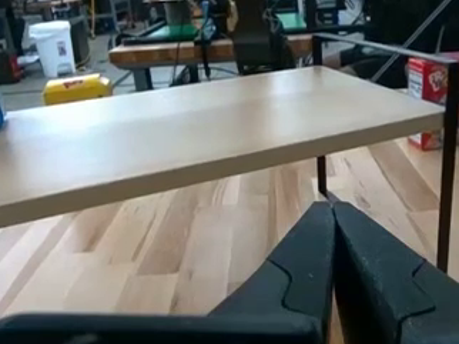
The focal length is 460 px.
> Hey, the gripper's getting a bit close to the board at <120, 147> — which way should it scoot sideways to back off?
right
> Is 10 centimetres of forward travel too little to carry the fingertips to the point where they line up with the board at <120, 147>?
yes
